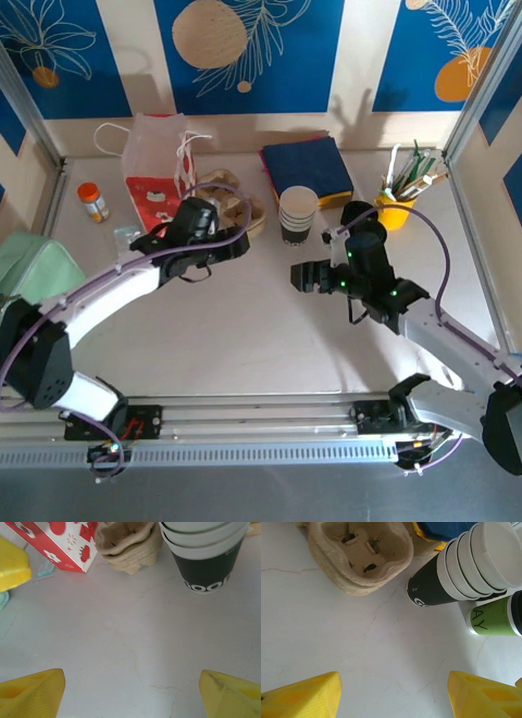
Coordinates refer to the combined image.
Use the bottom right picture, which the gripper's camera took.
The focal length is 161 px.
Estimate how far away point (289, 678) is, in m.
0.194
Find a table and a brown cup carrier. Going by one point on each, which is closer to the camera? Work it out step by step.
Table: pixel (363, 653), depth ≈ 24.3 cm
Brown cup carrier: pixel (361, 554), depth ≈ 21.6 cm
Comparison: 21.6 < 24.3
Closer to the camera: brown cup carrier
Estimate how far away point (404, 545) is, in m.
0.204
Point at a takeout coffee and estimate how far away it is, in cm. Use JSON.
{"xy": [489, 621], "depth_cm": 31.9}
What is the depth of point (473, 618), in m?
0.353
